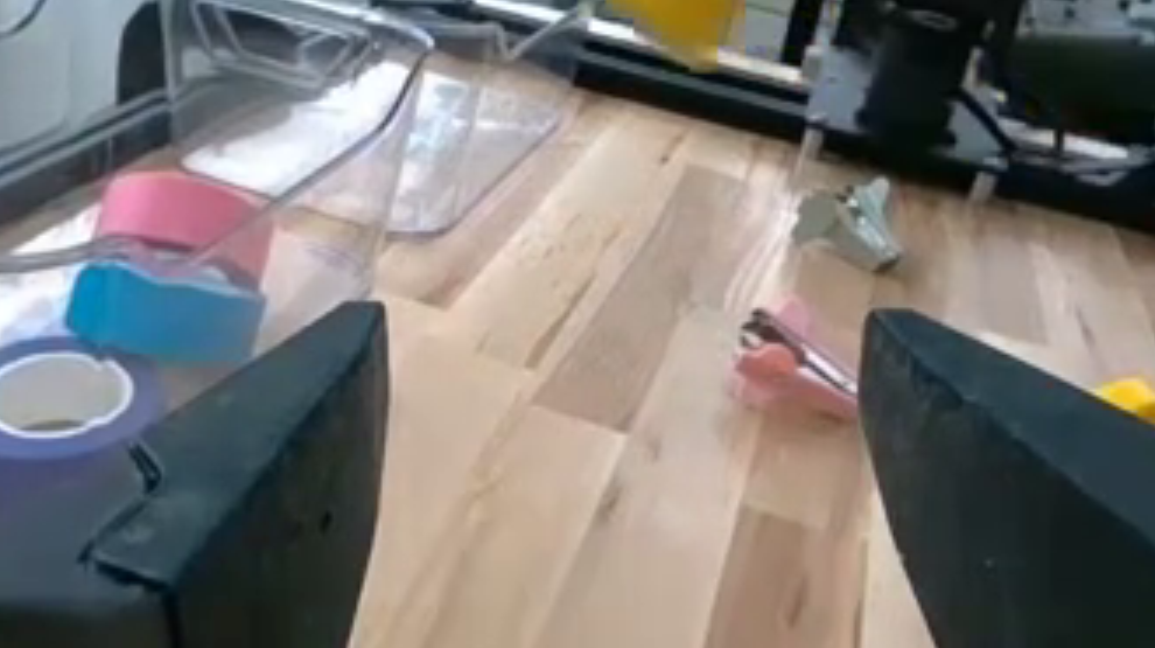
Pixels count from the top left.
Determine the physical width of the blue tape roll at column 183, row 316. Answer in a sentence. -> The real-world width of the blue tape roll at column 183, row 316 is close to 0.03 meters.
